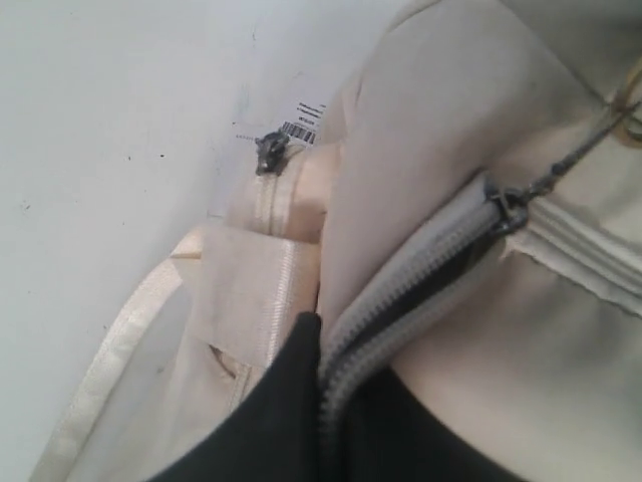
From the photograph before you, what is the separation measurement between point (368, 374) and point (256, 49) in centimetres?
32.5

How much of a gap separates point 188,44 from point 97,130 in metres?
0.093

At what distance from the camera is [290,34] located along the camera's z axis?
369 mm

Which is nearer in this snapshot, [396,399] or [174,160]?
[396,399]

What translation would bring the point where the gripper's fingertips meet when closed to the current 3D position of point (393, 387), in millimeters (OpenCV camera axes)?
(11, -4, -36)

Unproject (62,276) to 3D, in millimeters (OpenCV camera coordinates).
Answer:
(-173, 39, 337)

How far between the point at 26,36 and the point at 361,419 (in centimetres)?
44.2

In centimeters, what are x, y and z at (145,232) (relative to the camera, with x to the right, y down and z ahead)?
(-11.8, 0.9, 33.7)

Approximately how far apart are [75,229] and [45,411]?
0.117 metres

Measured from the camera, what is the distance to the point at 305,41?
366mm

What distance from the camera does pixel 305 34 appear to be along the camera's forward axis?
368mm

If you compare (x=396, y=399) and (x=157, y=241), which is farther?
(x=157, y=241)

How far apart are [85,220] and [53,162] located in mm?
55

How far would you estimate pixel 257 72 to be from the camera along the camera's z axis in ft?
1.189

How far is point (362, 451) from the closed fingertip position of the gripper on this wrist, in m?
0.053

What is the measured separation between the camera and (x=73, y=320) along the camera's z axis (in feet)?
1.069

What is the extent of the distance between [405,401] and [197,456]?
33 mm

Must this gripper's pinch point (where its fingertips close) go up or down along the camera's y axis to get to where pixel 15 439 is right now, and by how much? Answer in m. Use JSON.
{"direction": "down", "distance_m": 0.104}

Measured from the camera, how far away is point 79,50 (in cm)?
38.8

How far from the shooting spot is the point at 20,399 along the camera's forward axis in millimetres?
316

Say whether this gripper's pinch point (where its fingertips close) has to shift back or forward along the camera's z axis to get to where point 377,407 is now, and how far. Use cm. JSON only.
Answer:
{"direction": "back", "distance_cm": 4.2}

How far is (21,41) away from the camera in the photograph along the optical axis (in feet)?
1.311

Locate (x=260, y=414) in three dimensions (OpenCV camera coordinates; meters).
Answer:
(-0.009, 0.030, 0.076)

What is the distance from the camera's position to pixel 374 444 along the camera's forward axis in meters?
0.067

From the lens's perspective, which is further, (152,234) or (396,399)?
(152,234)
